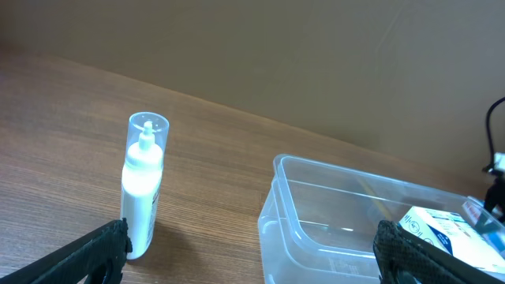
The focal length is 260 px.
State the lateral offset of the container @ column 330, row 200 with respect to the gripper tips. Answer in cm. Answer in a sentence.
The lateral offset of the container @ column 330, row 200 from the gripper fingertips is 10.4 centimetres right.

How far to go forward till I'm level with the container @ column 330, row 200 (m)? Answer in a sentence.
Measured along the approach axis, the fingertips are short of the container @ column 330, row 200 by 0.205 metres.

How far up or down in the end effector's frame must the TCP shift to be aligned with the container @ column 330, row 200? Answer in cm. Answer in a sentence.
For the arm to point straight at the container @ column 330, row 200, its up/down shift in the end effector's frame is 14.9 centimetres down.

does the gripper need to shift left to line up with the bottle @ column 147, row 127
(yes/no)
yes

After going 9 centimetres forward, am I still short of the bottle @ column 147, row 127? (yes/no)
yes

